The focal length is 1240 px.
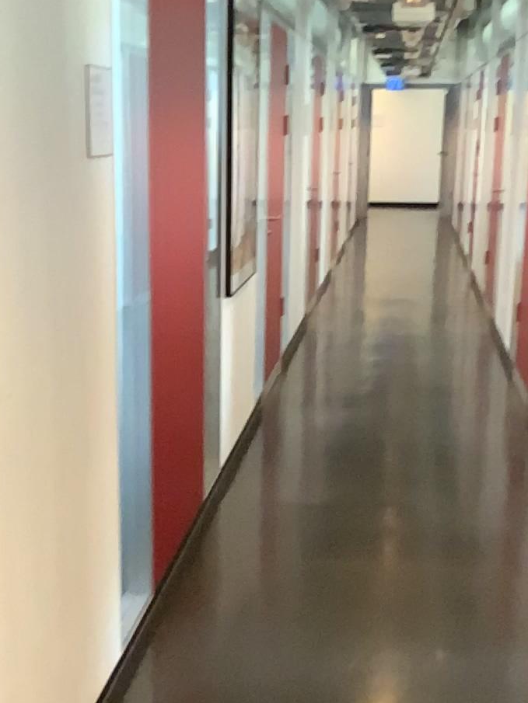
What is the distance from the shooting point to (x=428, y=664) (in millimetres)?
3652

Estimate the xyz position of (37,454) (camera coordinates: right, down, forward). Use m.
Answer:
(-0.48, 0.22, 2.62)

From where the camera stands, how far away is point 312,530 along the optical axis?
4.84 metres

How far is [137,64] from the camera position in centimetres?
355

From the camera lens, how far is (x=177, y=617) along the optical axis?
3.95 metres

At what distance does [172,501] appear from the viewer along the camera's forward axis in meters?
4.25

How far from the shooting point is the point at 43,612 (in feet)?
8.86

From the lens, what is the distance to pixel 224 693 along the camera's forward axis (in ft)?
11.3

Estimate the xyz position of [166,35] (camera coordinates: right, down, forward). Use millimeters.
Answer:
(-299, -964, 3846)

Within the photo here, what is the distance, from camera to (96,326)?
10.1 ft

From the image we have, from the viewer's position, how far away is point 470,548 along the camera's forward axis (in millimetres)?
4664
